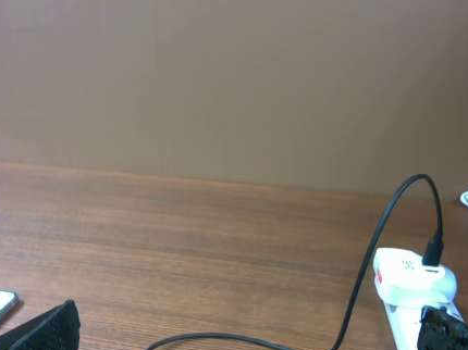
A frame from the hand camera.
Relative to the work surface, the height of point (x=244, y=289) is 0.0 centimeters.
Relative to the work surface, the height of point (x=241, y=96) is 15.6 centimeters.
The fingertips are 18.7 centimeters off the work surface.
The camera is 25.9 centimeters above the work surface.
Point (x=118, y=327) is 0.0 centimeters above the work surface.
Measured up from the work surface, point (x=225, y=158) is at 4.4 centimeters.
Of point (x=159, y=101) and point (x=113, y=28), point (x=159, y=101) is lower.
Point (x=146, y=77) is 17.6 centimeters above the work surface.
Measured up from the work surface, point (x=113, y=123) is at 9.3 centimeters.
